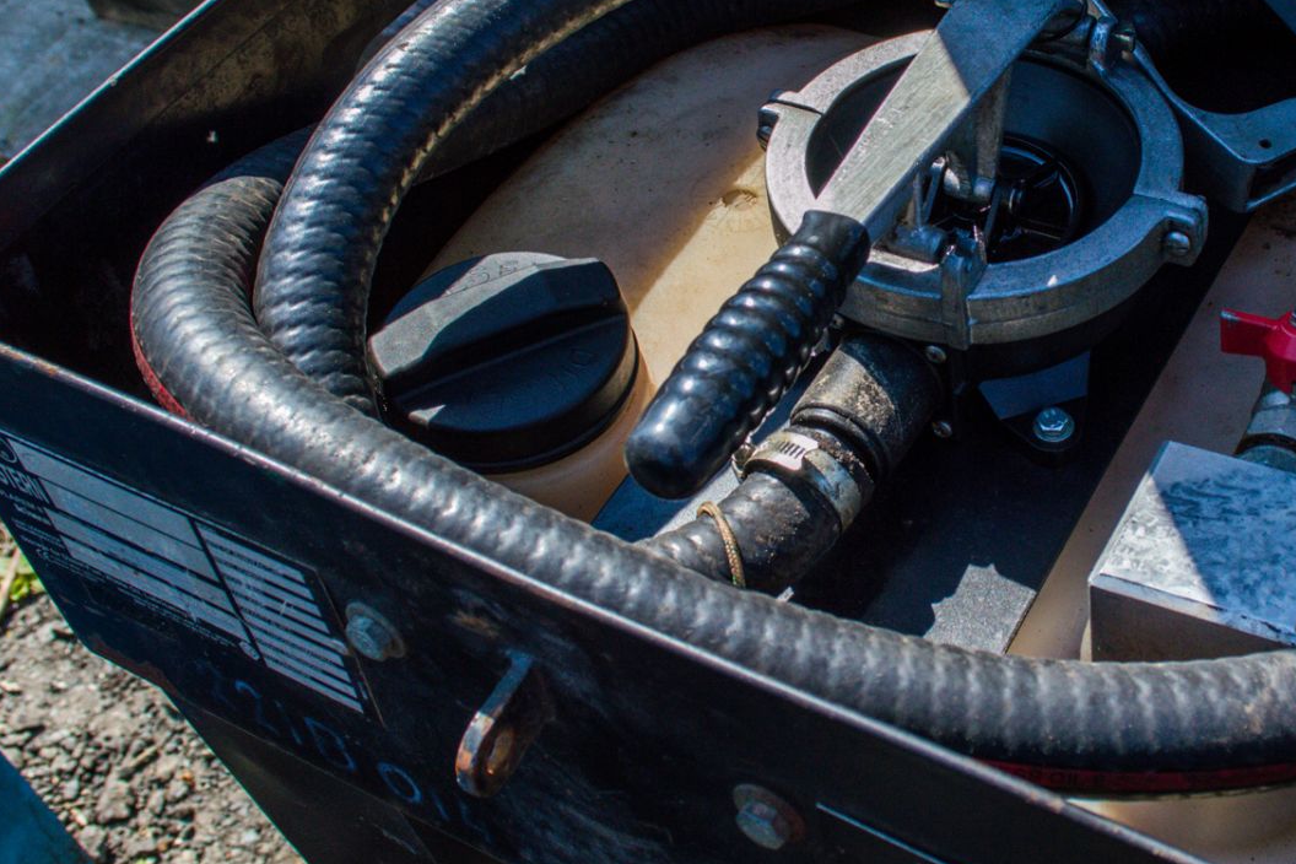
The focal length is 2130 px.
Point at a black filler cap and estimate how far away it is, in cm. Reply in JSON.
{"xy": [507, 357], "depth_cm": 78.3}
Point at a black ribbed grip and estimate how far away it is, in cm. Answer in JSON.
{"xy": [745, 357], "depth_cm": 64.3}
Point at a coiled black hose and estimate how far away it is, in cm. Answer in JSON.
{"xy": [912, 671], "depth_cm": 61.3}
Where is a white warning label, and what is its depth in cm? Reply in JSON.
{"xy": [158, 559], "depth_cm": 69.8}
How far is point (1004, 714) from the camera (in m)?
0.609
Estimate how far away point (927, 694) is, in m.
0.609
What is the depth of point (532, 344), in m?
0.789
